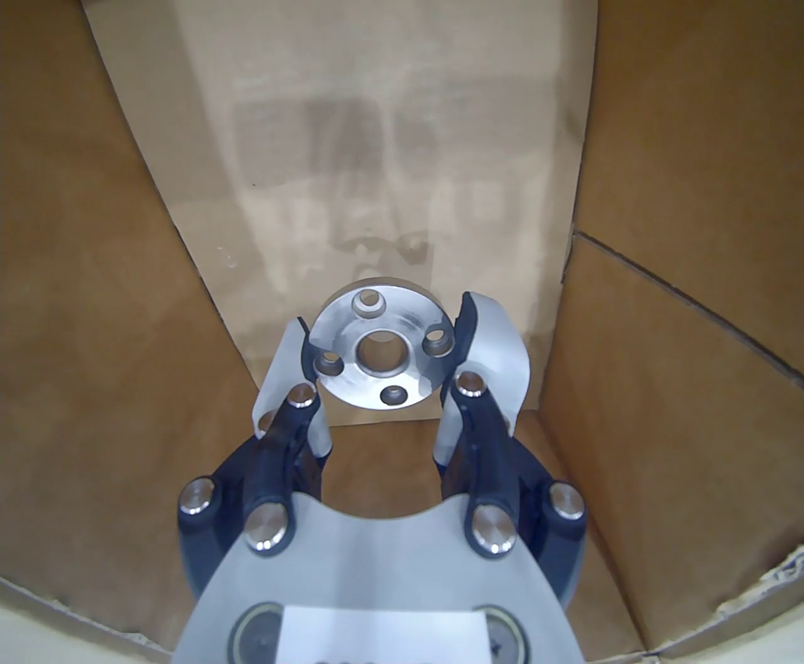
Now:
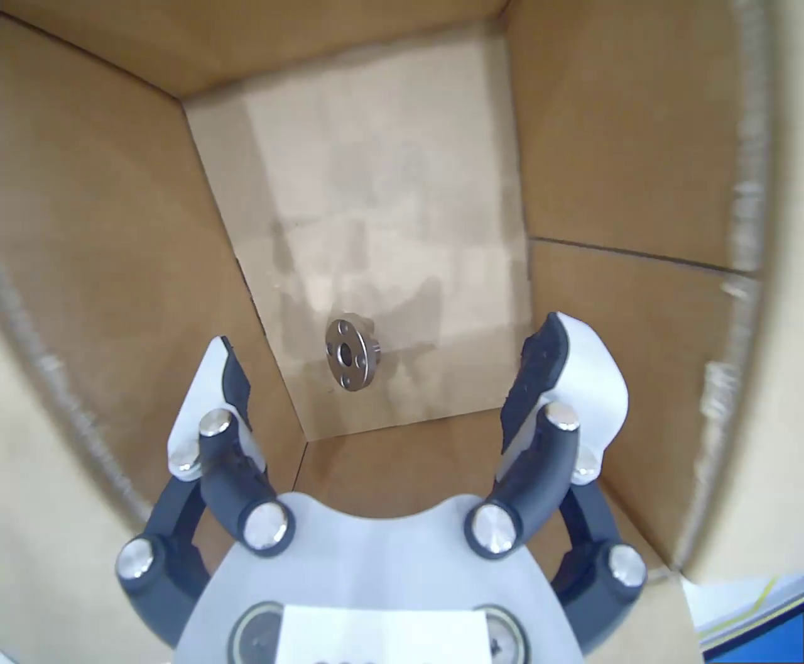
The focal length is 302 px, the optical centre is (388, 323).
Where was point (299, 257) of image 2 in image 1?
[260, 231]
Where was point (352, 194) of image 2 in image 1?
[334, 147]
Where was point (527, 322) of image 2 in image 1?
[548, 332]
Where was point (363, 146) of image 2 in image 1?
[352, 69]
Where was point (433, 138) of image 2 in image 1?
[463, 66]
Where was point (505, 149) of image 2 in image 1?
[570, 97]
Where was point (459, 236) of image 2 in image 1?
[482, 219]
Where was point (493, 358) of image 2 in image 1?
hidden
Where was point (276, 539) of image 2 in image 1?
on the gripper
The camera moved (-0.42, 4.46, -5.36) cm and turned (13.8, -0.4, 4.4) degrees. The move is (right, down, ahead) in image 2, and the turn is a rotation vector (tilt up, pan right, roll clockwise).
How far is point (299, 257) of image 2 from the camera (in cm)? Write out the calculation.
Same point in image 1: (260, 231)
Lens distortion: small
Without the rotation = (260, 231) rotated by (-13.8, 0.4, -4.4) degrees = (264, 316)
Shift in y = 316 - 257 = 59 px
Pixels from centre = 316 - 323 = -7 px
Depth = (focal length * move down - pixels from centre * move ahead) / shift = (302 * 4.46 - (-7) * (-5.36)) / 59 = (1346.92 - 37.52) / 59 = 1309.4 / 59 = 22.2 cm
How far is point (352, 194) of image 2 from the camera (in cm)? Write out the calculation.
Same point in image 1: (334, 147)
Lens distortion: small
Without the rotation = (334, 147) rotated by (-13.8, 0.4, -4.4) degrees = (332, 238)
Shift in y = 238 - 194 = 44 px
Pixels from centre = 238 - 323 = -85 px
Depth = (focal length * move down - pixels from centre * move ahead) / shift = (302 * 4.46 - (-85) * (-5.36)) / 44 = (1346.92 - 455.6) / 44 = 891.32 / 44 = 20.3 cm
